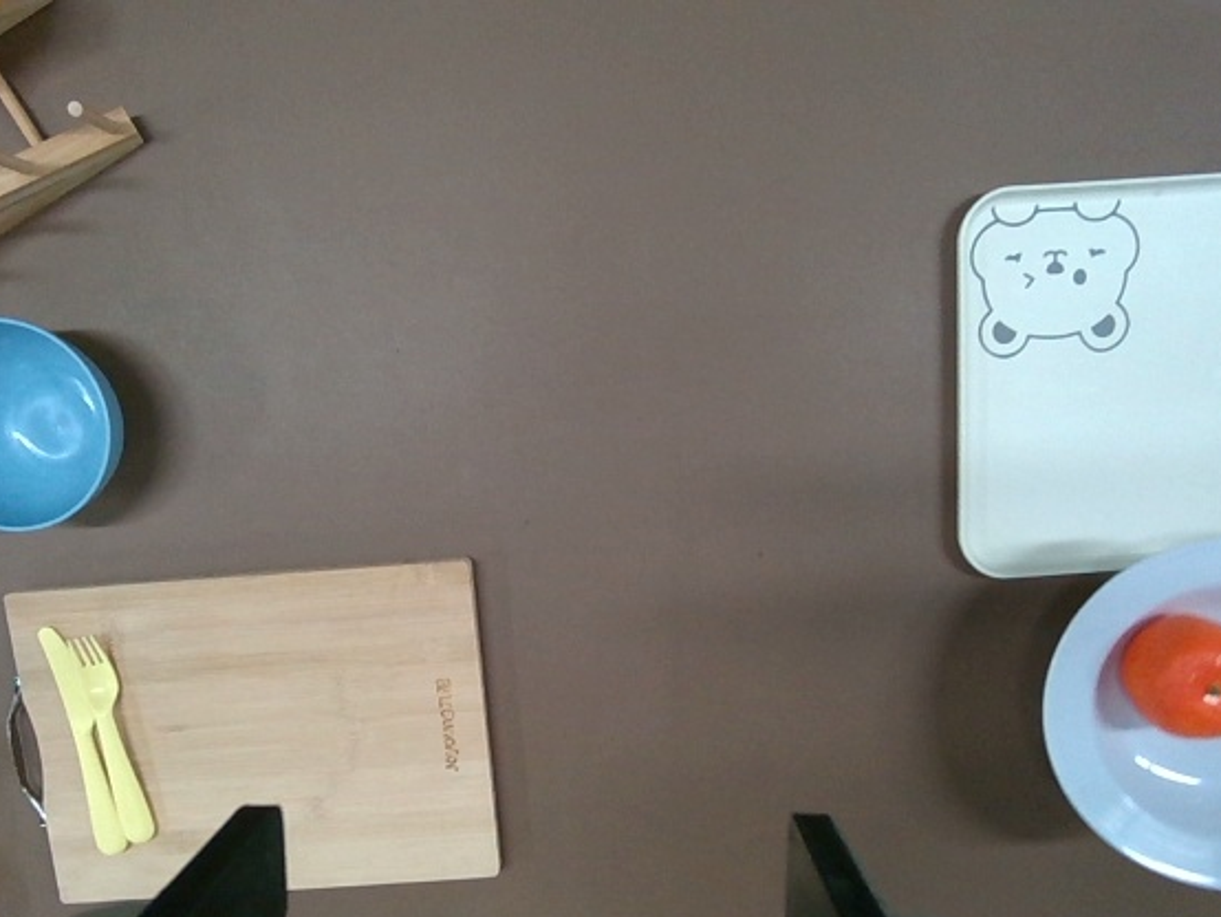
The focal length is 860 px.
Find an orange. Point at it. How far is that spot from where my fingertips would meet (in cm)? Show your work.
Where the fingertips would meet: pixel (537, 861), depth ≈ 16.4 cm
Orange: pixel (1193, 673), depth ≈ 56.8 cm
Ahead = object depth - fingertip depth = 56.8 - 16.4 = 40.4 cm
Right of the fingertips ≈ 41.4 cm
Down from the fingertips ≈ 2.8 cm
Distance = √(ahead² + right² + down²) = √(40.4² + 41.4² + 2.8²) = 57.9 cm
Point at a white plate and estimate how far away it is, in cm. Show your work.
Position in the image: (1189, 805)
Edges: (1167, 554), (1167, 874)
Size in pixels = 874 - 554 = 320 px
Actual size ≈ 23.2 cm
Depth = focal length · actual size / size in pixels = 860 · 23.2 / 320 = 62.4 cm
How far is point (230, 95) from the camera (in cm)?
56.0
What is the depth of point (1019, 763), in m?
0.640
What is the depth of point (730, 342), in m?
0.589
